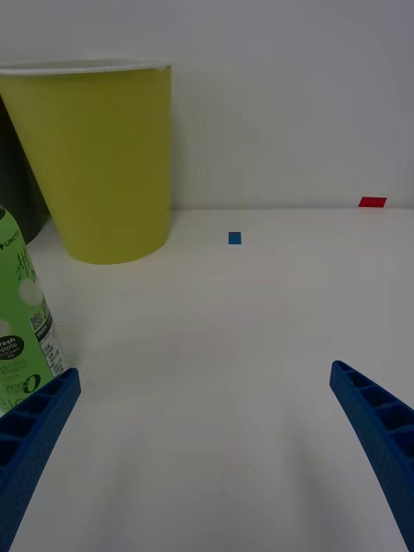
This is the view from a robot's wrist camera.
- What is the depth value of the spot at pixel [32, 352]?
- 24.6 cm
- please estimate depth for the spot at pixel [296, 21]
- 44.1 cm
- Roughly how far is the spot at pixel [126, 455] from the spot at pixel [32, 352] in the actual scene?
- 10.3 cm
